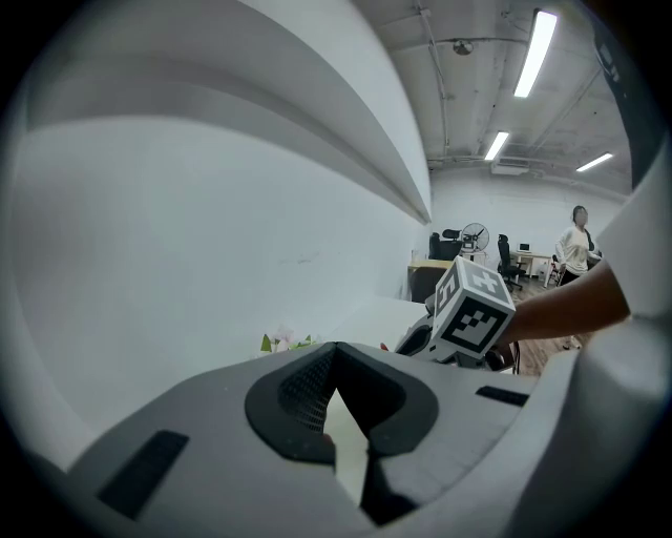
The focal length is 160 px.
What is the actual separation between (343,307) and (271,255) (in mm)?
395

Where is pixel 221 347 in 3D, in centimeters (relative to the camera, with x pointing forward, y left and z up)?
(25.3, 22.6, -15.9)

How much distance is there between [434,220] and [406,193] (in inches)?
133.08

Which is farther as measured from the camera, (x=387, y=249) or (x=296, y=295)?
(x=387, y=249)

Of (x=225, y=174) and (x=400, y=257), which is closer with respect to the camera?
(x=225, y=174)

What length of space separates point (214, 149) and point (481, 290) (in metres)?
0.441

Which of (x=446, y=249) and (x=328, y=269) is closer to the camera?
(x=328, y=269)

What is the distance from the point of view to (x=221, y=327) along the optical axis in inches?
10.07

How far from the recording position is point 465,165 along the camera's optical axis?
9.998 ft

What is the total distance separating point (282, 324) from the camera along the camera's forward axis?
0.386 m

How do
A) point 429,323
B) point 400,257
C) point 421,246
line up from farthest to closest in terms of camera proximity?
1. point 421,246
2. point 400,257
3. point 429,323

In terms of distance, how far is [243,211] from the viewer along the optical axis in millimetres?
281

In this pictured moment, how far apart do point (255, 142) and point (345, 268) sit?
1.641ft

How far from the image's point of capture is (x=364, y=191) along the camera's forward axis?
0.721 metres

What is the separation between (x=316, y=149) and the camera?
0.428 m

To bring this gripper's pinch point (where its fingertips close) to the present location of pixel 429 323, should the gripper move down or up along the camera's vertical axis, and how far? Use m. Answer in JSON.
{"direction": "down", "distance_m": 0.035}

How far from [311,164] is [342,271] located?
0.386 m

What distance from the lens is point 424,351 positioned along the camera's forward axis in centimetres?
18.9

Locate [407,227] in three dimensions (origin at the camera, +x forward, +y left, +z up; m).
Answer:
(1.670, -0.814, 0.445)

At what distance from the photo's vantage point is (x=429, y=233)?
4.062m

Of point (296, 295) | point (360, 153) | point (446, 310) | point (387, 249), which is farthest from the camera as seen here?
point (387, 249)

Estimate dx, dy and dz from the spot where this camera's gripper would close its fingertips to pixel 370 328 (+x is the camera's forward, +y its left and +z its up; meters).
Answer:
(0.488, -0.129, -0.191)

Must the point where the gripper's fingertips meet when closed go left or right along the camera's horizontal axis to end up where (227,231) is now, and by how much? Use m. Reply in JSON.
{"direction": "left", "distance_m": 0.210}

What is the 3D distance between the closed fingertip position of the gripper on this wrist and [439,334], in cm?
10.1

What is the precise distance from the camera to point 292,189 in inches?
14.84

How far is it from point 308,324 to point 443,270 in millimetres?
1330

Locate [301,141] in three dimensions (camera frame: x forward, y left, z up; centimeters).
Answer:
(37.7, 9.6, 35.8)
